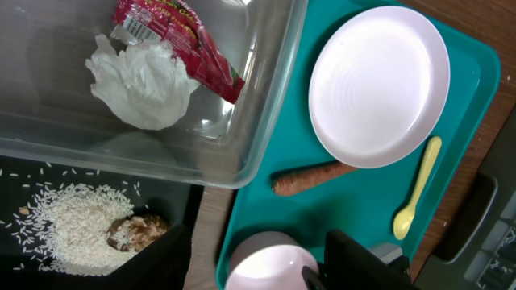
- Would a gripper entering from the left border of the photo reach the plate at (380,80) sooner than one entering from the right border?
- No
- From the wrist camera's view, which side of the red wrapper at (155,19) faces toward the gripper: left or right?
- Right
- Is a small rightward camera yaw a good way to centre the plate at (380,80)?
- Yes
